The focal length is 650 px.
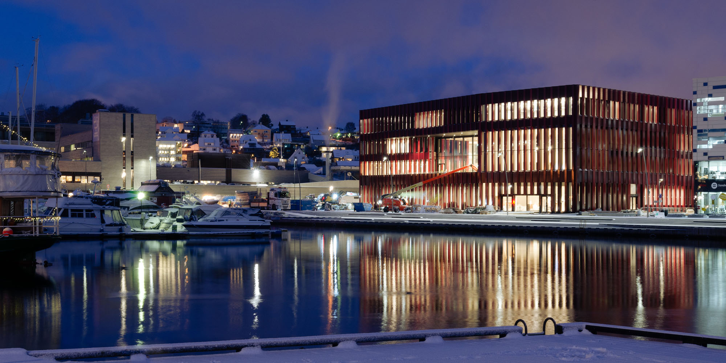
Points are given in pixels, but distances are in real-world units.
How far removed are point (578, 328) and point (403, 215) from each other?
6501 centimetres

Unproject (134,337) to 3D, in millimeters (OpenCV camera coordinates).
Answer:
(-5804, 3951, 16625)

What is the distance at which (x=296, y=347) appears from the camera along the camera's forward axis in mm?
15484

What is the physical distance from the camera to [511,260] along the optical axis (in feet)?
116

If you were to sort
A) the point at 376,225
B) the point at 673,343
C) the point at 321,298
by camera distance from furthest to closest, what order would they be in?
1. the point at 376,225
2. the point at 321,298
3. the point at 673,343

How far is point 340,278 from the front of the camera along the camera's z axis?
28.2 m

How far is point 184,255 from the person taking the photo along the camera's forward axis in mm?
38969

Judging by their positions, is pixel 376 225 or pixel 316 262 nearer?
pixel 316 262

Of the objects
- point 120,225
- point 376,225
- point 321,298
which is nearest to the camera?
point 321,298

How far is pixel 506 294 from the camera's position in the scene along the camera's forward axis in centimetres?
2367

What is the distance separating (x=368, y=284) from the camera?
86.9ft

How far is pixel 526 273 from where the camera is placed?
97.8 ft

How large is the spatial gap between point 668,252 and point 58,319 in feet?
113

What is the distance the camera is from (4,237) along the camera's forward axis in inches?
1216

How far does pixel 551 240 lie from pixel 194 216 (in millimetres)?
29085

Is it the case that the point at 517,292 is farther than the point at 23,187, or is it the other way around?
the point at 23,187

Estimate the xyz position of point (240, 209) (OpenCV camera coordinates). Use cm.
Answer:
(-1017, 234, 5450)

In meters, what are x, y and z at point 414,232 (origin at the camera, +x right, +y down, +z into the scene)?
(4.77, 4.77, 60.78)

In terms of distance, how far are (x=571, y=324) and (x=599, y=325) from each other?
2.01ft

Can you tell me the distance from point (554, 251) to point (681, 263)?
27.5 feet

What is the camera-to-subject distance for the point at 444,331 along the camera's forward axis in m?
14.3

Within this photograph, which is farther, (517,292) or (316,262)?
(316,262)

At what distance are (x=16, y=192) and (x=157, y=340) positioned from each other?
2027 centimetres
